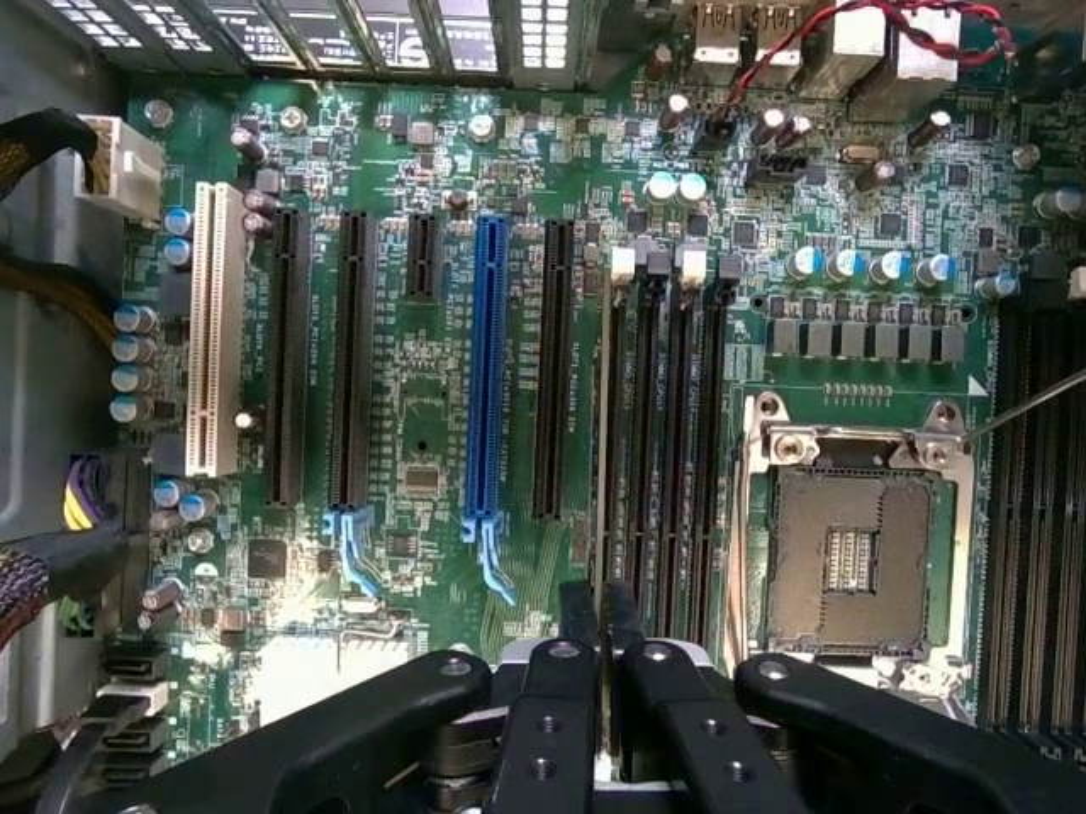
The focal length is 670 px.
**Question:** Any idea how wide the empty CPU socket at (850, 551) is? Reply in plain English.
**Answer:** That'd be about 4.9 cm.

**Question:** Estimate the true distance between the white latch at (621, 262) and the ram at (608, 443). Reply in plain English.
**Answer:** 5.4 cm

